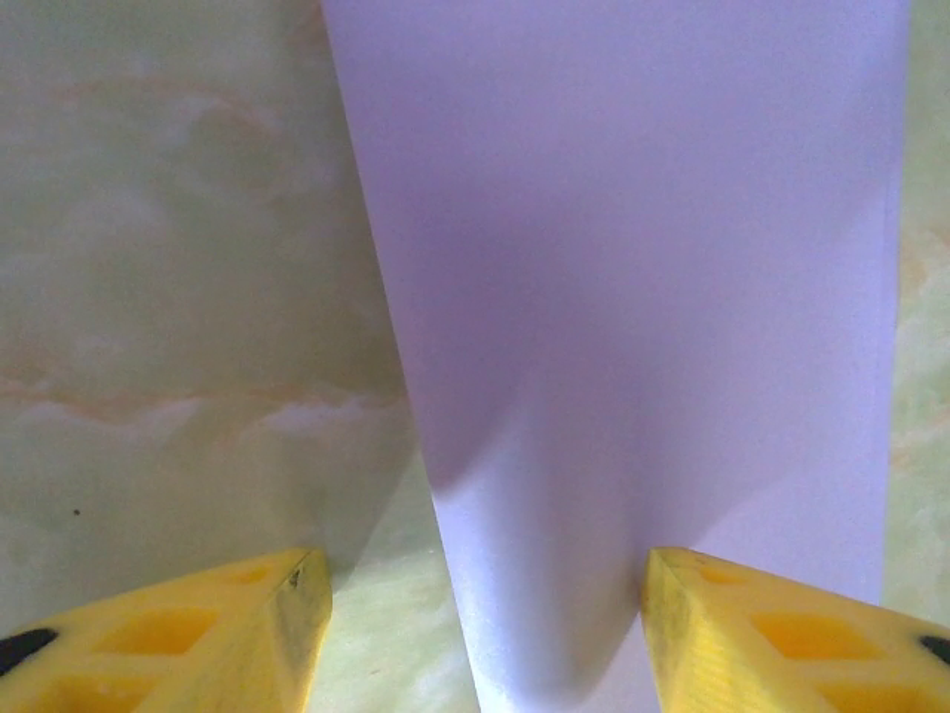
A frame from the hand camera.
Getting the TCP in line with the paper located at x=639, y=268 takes 2.4 centimetres to the right and 4.0 centimetres up.
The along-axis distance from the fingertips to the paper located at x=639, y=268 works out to 1.7 centimetres.
